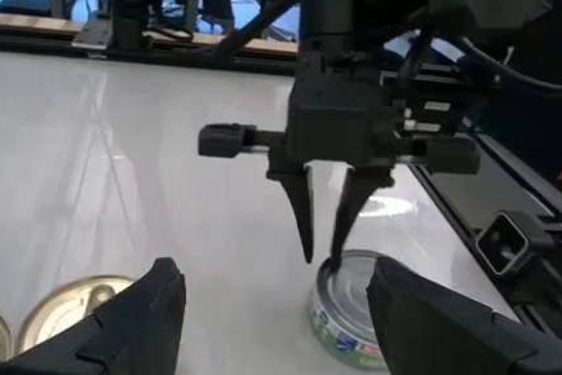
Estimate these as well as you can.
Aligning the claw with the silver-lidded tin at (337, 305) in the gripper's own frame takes 5.8cm right and 10.4cm down.
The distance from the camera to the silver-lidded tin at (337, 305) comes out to 28.6cm.
